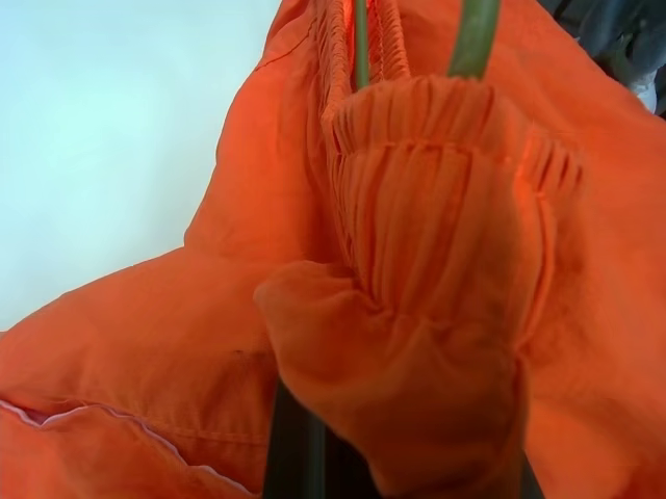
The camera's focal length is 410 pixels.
1. Find the bunched fabric. Give the pixel, then the depth in cm.
x=417, y=207, 7 cm
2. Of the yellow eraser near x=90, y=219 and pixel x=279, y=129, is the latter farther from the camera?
I can't spot any yellow eraser.
3. the depth at pixel x=369, y=392? Reply in plain English.
The distance between the lens and pixel x=369, y=392 is 7 cm.
